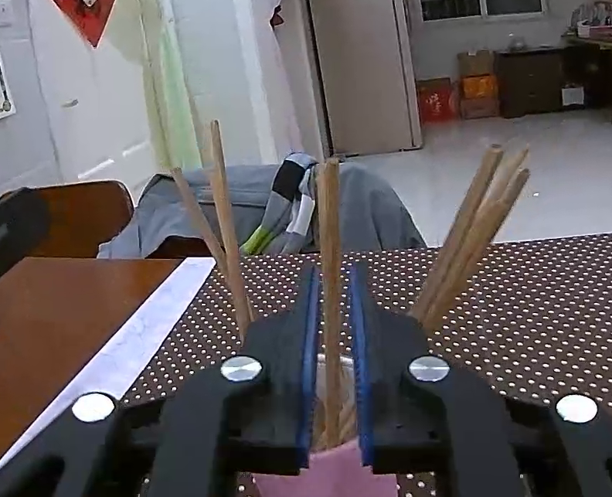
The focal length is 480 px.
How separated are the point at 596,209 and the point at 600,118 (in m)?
1.95

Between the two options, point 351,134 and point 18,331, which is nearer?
point 18,331

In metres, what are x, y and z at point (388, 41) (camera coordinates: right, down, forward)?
(0.603, -1.508, 3.235)

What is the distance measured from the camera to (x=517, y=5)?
3.86 metres

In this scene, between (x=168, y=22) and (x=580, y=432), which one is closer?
(x=580, y=432)

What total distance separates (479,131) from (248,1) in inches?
96.40

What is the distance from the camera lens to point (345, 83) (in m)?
3.44

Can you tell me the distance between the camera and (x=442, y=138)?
145.37 inches

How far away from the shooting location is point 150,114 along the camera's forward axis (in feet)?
6.83

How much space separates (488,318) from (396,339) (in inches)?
14.90

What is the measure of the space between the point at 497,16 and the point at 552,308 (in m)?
4.50

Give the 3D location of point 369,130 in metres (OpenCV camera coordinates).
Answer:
(0.488, -0.900, 3.556)

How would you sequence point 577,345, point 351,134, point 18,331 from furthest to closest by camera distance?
point 351,134, point 18,331, point 577,345

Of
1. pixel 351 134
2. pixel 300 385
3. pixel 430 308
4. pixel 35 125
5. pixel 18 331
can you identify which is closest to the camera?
pixel 300 385

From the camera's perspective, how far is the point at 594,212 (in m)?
1.99

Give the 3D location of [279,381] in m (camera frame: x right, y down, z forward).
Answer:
(-0.005, 0.024, 0.085)

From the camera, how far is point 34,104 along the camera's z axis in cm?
124.7

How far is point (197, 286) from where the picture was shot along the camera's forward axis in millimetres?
593

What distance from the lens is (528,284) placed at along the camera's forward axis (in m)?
0.47

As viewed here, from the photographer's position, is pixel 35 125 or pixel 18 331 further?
pixel 35 125

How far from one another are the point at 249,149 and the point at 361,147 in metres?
1.56

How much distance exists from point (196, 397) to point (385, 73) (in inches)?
140.68

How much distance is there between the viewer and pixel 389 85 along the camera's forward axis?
3.38m
